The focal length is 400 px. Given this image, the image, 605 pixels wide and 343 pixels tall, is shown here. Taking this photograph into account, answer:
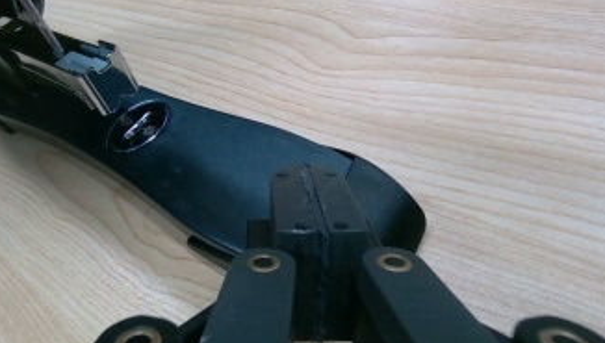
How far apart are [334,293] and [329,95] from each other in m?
0.11

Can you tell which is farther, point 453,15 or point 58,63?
point 453,15

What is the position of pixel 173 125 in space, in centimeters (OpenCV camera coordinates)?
(-4.9, -1.8, 15.0)

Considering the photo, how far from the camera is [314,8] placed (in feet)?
0.70

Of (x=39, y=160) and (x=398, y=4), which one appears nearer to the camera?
(x=39, y=160)

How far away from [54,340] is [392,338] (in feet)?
0.38

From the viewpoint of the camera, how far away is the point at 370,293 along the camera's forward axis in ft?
0.21

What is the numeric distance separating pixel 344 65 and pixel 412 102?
3.8 cm

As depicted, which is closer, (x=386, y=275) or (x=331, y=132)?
(x=386, y=275)

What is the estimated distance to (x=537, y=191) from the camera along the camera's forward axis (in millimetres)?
128

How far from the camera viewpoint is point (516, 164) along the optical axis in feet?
0.44

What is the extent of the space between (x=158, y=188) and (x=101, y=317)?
1.77 inches

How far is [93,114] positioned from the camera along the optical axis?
15.7 cm

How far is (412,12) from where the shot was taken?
197 millimetres

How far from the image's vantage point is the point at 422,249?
0.12 meters

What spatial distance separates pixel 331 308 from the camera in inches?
2.96

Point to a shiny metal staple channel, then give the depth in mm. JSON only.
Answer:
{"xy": [84, 76], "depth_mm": 132}

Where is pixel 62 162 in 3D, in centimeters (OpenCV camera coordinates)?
(-10.7, -0.4, 17.1)

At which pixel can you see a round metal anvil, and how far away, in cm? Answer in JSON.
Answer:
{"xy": [138, 125], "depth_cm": 15.0}
